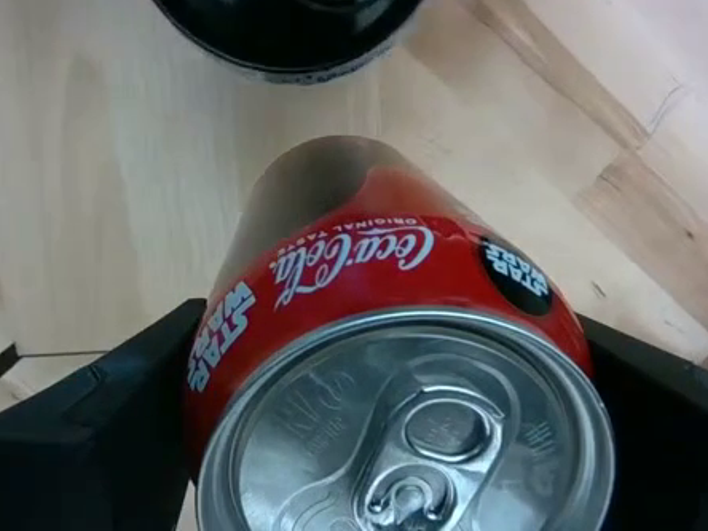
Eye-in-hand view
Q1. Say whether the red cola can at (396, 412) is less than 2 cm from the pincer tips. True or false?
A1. False

